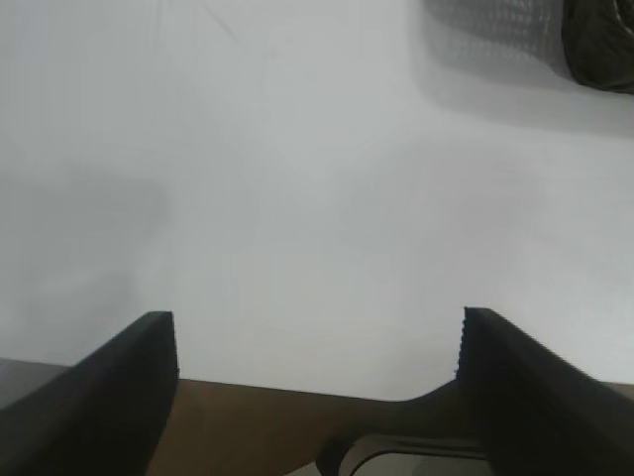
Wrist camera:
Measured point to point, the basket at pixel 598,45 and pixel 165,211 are 10.4 in apart.
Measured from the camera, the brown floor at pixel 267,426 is 11.4 in away.
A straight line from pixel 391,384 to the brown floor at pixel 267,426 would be 2.9 in long.
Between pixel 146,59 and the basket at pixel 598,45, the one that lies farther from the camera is pixel 146,59.
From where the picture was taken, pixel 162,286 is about 11.8 in away.
